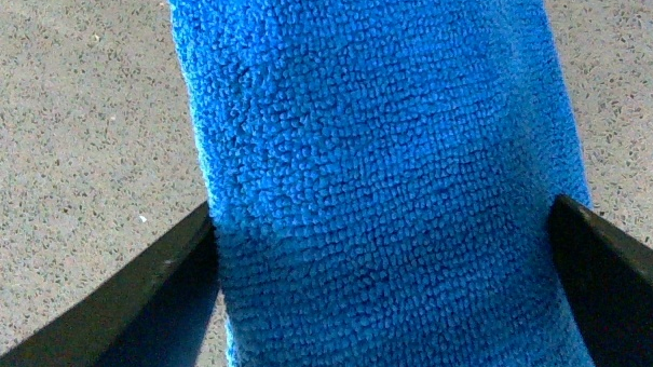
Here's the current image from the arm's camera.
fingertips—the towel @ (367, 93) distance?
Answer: 3.2 cm
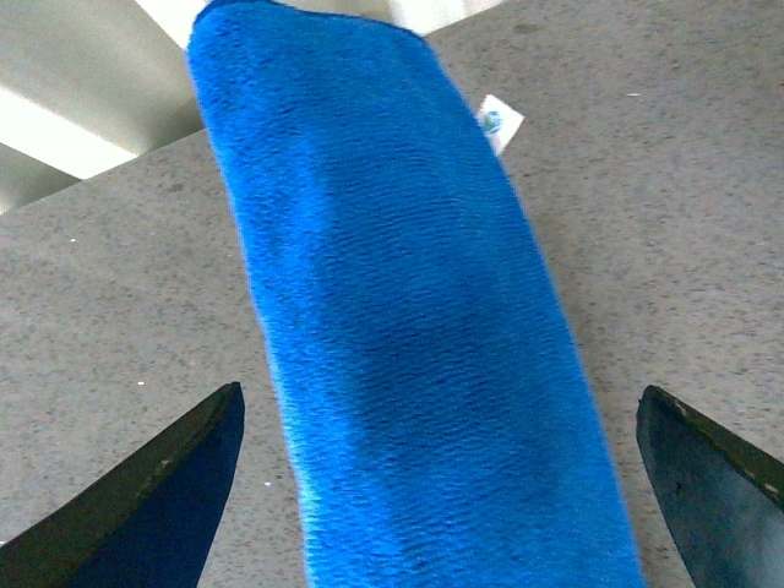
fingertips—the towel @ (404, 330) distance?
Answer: 4.0 cm
